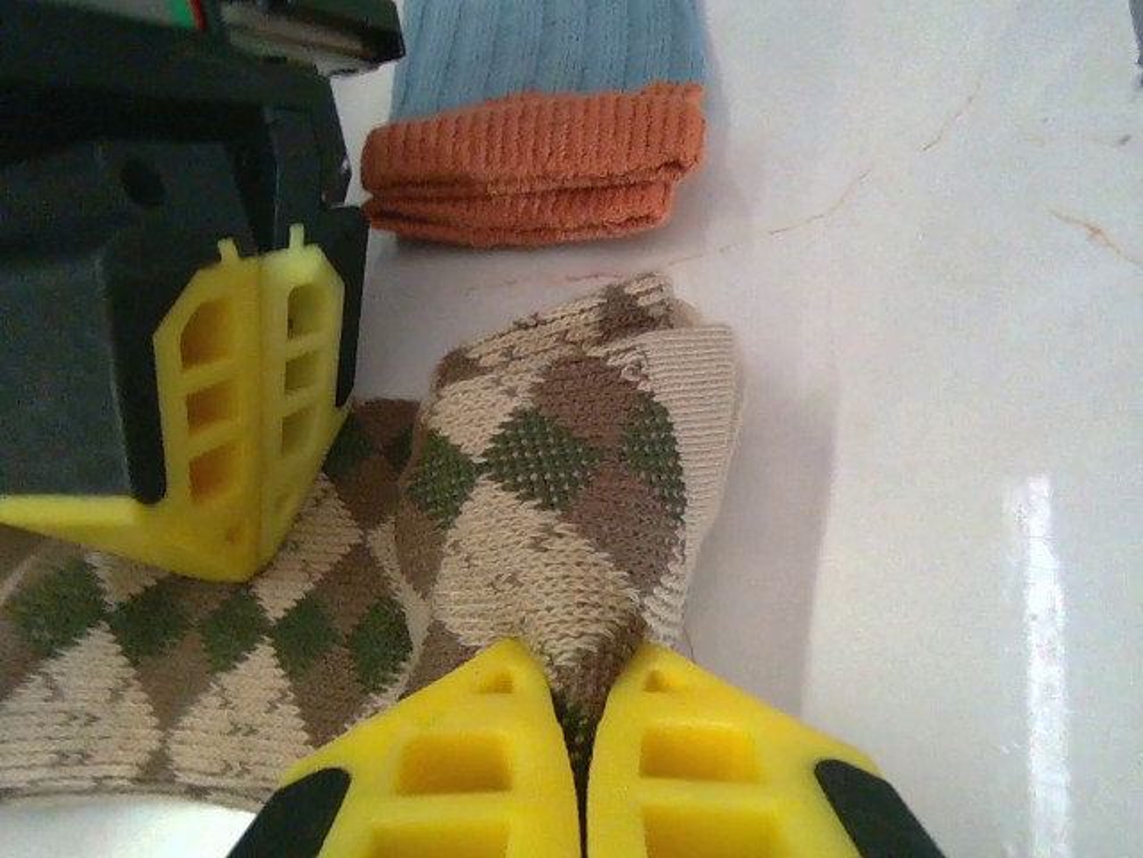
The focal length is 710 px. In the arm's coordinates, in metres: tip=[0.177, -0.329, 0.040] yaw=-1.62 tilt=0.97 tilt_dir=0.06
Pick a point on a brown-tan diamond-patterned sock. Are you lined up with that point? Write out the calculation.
Brown-tan diamond-patterned sock: at (556, 485)
Where the gripper would land, going straight down: (584, 689)
Offset right in the image ≈ -0.001 m
Offset up in the image ≈ 0.023 m
Image right, in the arm's axes = (cos(yaw), sin(yaw)) = (cos(-1.62), sin(-1.62)) = (-0.049, -0.999)
Image up, in the arm's axes = (-sin(yaw), cos(yaw)) = (0.999, -0.049)
Move = offset right × image right + offset up × image up = -0.001 × (-0.049, -0.999) + 0.023 × (0.999, -0.049) = (0.023, 0.000) m
Goal = tip + move = (0.177, -0.329) + (0.023, 0.000) = (0.200, -0.329) m
Length of the move = √(0.023² + 0.000²) = 0.023 m
Lined up (within 0.02 m)? 0.023 ≥ 0.02, so no
